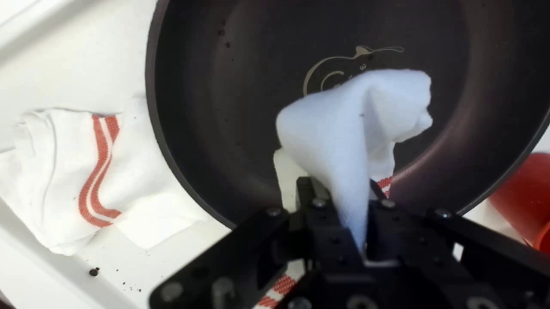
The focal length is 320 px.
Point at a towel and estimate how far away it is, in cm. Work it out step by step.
Location: (330, 125)
Opposite edges: (320, 181), (430, 96)
Size in the image = sqrt((430 - 320)^2 + (181 - 96)^2) = 139 px
Actual size ≈ 6.0 cm
Depth = focal length * actual size / size in the image = 320 * 6.0 / 139 = 13.8 cm
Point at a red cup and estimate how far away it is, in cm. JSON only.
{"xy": [521, 198], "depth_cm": 29.8}
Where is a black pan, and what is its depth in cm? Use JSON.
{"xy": [232, 112], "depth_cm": 29.8}
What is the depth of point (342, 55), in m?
0.277
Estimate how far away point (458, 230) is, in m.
0.113
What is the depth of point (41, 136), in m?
0.295
